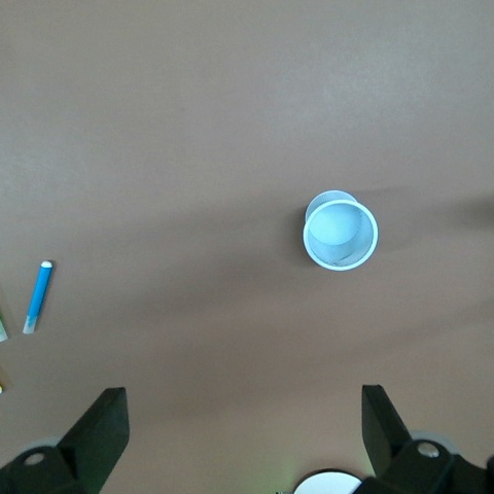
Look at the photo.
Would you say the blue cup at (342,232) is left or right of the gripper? Right, no doubt.
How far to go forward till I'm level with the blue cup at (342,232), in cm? Estimated 42.0 cm.
